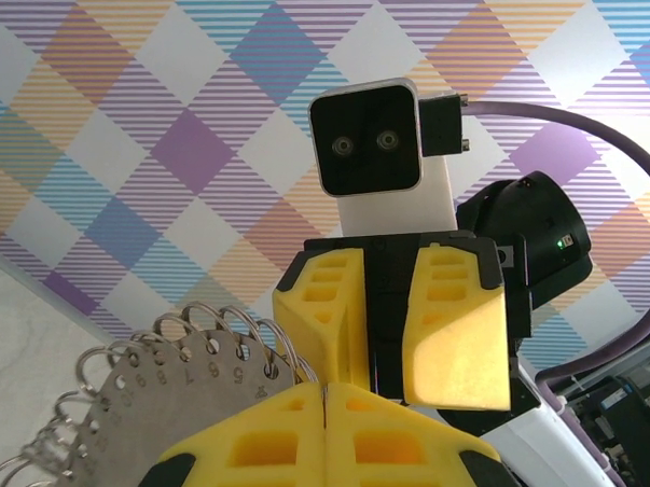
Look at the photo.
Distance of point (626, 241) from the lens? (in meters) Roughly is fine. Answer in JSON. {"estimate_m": 0.62}
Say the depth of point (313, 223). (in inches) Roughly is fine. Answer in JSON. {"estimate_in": 25}
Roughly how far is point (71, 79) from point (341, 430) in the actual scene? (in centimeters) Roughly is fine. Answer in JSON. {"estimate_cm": 64}
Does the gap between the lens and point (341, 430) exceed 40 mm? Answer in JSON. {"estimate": true}
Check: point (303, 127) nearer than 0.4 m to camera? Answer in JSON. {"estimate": false}
